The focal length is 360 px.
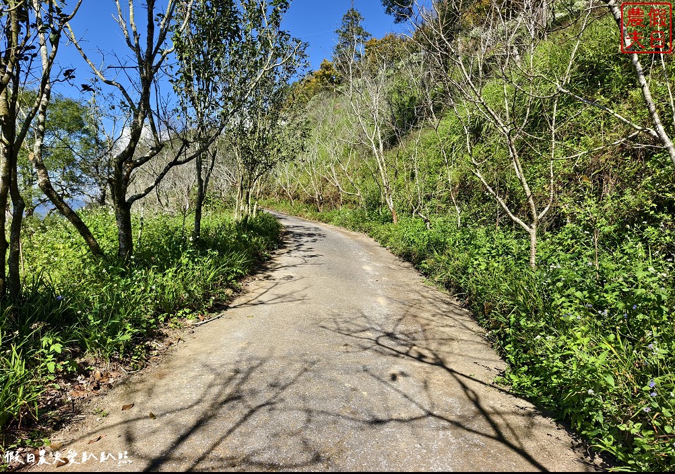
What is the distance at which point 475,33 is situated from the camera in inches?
311

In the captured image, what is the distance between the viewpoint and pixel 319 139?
23977 millimetres

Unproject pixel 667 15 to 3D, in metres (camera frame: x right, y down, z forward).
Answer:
(4.24, -2.85, 4.58)

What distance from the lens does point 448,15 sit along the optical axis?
8.84 metres

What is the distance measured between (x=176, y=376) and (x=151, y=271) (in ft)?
7.12

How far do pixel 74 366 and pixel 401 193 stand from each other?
12.8 meters

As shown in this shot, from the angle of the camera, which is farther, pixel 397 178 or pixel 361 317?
pixel 397 178

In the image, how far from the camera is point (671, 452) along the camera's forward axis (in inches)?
86.3

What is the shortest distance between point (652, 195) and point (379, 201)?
454 inches

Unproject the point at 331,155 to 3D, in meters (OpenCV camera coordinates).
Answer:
(-0.34, -4.93, 21.50)

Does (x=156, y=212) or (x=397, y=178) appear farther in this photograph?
(x=397, y=178)

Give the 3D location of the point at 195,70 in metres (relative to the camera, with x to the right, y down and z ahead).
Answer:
(-2.74, -3.21, 6.87)

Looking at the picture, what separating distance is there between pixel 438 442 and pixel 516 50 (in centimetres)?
622

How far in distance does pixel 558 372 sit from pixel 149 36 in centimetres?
689

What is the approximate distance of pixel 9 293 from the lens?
12.5 ft

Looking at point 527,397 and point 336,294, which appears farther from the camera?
point 336,294

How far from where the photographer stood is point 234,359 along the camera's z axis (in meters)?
4.07

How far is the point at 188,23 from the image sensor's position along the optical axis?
721 centimetres

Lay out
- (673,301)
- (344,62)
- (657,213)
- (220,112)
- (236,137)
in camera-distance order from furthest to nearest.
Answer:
(344,62) > (236,137) > (220,112) > (657,213) > (673,301)

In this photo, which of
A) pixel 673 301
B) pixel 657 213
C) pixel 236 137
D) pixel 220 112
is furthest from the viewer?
pixel 236 137

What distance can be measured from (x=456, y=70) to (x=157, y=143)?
36.0ft

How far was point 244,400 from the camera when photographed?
3.29 meters

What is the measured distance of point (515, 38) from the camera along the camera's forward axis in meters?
7.18
